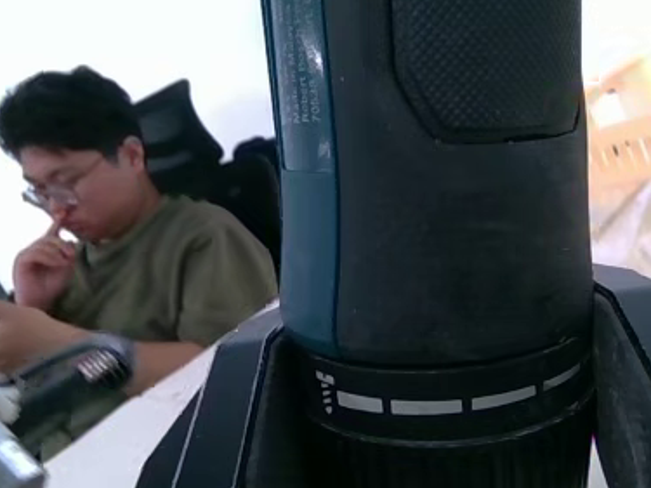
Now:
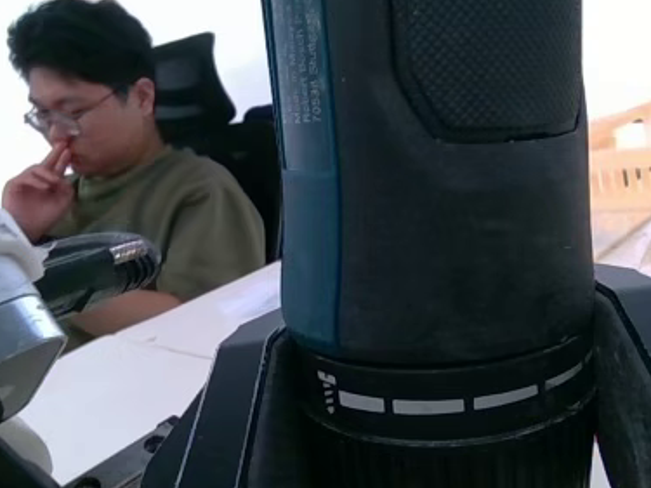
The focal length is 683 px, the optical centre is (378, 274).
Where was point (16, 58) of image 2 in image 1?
[4, 142]
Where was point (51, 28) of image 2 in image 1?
[31, 106]
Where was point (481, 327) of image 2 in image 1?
moved
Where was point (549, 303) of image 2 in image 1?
on the gripper
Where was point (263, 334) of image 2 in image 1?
on the gripper
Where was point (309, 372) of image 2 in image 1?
on the gripper
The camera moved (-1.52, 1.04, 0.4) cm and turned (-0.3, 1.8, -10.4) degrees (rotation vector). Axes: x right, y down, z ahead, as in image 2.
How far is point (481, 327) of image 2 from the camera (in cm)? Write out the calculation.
Same point in image 1: it moved, so can't triangulate
Depth ≈ 7.2 cm
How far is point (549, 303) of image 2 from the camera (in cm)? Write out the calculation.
Same point in image 1: it moves with the camera, so can't triangulate
Depth ≈ 7.4 cm
